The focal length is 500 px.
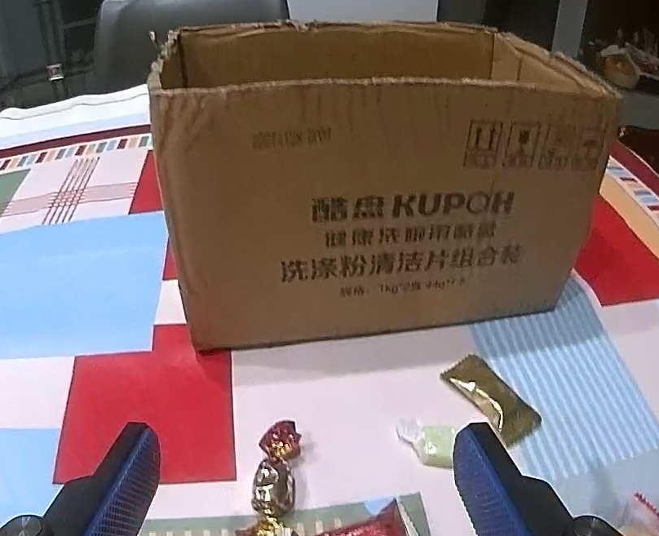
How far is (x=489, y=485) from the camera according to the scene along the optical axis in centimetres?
8.8

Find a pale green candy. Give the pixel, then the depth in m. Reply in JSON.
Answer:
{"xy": [427, 439], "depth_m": 0.230}

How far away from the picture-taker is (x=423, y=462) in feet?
0.749

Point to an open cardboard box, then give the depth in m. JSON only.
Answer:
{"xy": [378, 202], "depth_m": 0.230}

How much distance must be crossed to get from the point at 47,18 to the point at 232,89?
1508 mm

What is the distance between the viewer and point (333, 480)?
0.222 meters

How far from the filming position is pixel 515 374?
0.273 meters

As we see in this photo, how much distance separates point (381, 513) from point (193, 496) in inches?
3.44

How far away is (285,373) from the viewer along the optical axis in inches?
10.66

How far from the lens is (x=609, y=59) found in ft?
6.297

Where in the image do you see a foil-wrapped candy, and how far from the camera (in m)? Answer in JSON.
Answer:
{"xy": [276, 484], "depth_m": 0.201}

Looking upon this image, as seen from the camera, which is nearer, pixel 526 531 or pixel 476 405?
pixel 526 531

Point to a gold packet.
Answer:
(493, 410)

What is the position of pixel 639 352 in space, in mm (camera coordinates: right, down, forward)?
(207, 52, 286)

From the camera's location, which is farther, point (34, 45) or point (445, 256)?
point (34, 45)

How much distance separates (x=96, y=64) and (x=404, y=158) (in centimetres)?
85.0

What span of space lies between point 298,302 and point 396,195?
7.7cm

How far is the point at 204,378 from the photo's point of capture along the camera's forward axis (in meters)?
0.265

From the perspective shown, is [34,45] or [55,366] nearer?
[55,366]

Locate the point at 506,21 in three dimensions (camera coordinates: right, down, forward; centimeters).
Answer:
(120.3, -167.8, 296.6)

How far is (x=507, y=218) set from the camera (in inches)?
9.79
